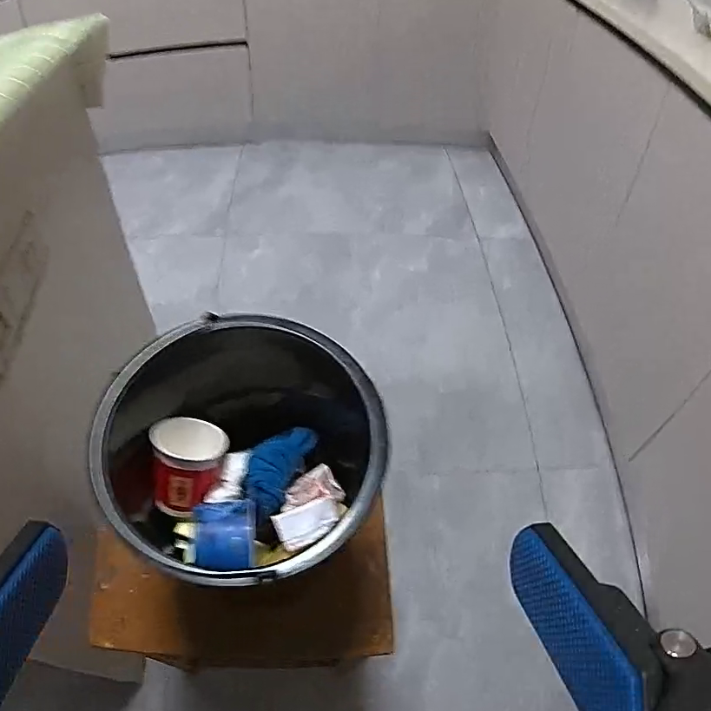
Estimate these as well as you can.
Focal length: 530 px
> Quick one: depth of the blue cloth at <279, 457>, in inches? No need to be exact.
20 inches.
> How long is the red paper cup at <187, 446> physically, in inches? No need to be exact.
I'd say 4 inches.
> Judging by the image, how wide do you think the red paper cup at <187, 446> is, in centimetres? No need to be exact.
That'd be about 6 centimetres.
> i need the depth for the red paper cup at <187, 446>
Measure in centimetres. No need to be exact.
Depth: 49 centimetres.
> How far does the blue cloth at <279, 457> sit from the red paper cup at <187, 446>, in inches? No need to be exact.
Straight line: 4 inches.
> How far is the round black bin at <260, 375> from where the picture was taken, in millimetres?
I'd say 524 millimetres.
